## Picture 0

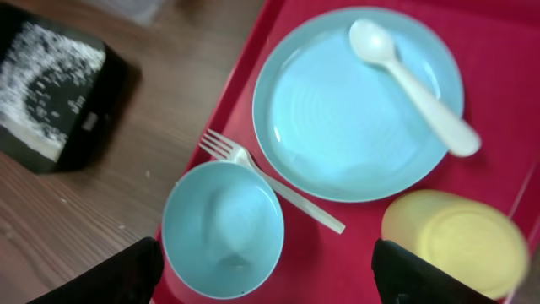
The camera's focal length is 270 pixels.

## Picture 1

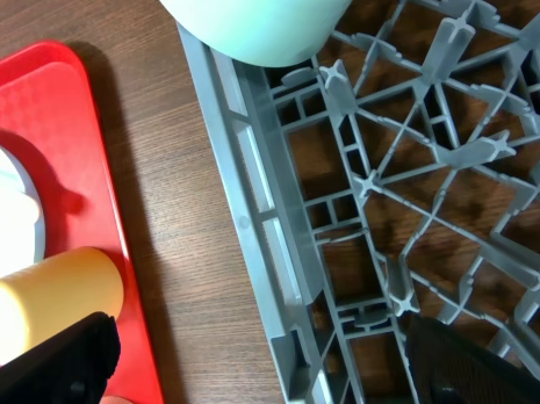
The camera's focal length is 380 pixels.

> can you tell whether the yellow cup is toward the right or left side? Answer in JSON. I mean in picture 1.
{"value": "left"}
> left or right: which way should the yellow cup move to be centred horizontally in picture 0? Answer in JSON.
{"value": "left"}
